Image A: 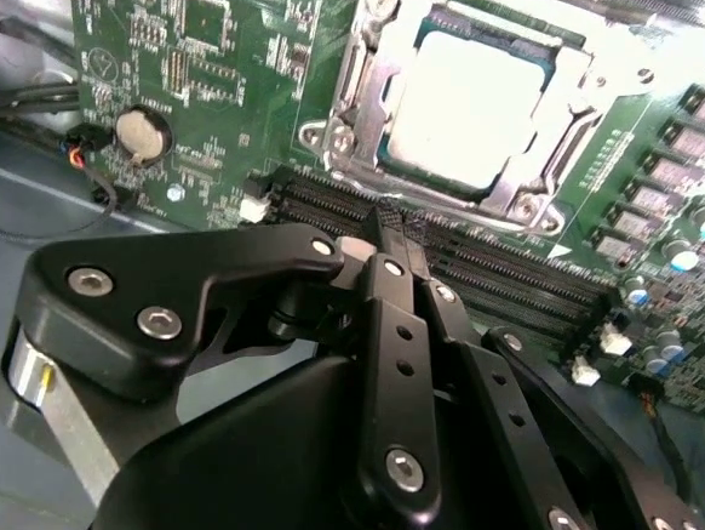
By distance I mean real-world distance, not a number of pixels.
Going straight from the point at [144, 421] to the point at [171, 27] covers 14.9cm.
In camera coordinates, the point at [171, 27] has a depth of 16.7cm.
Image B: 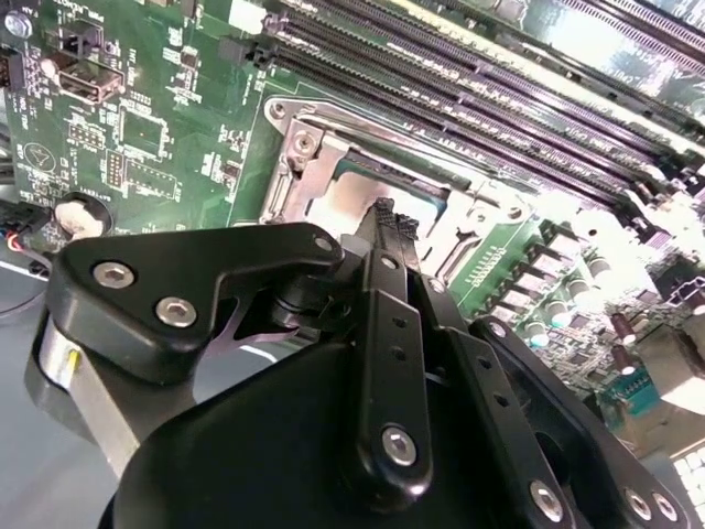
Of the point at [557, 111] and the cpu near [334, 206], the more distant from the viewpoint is the cpu near [334, 206].
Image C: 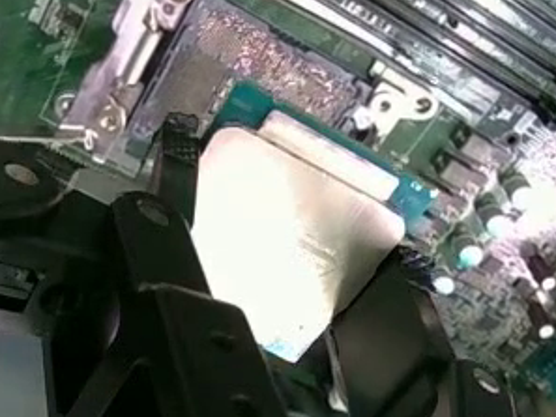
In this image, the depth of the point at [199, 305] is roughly 8.8cm.
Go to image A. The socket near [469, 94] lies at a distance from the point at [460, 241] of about 5.9cm.
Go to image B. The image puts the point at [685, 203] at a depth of 13.8cm.
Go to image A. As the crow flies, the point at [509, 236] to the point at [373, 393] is 12.8cm.
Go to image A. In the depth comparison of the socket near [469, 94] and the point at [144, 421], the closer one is the point at [144, 421].
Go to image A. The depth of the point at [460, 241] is 18.8cm.
